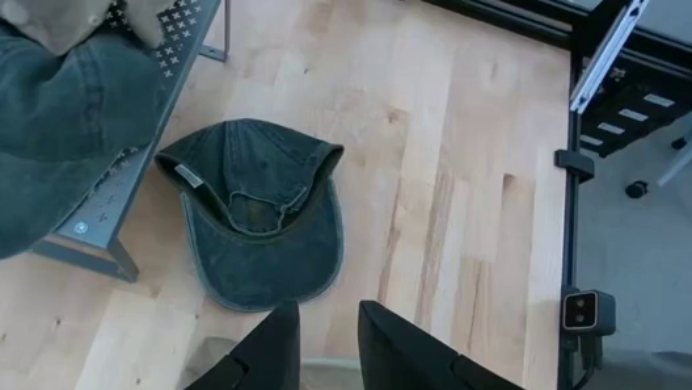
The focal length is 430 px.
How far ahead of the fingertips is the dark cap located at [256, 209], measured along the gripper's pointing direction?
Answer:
~37.2 cm
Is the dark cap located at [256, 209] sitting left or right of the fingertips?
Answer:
Left
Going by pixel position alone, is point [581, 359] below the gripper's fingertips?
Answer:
Yes
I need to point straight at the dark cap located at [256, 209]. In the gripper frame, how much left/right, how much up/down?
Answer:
4.7 cm left, then 7.7 cm down
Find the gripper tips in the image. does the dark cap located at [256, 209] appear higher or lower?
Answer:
Higher
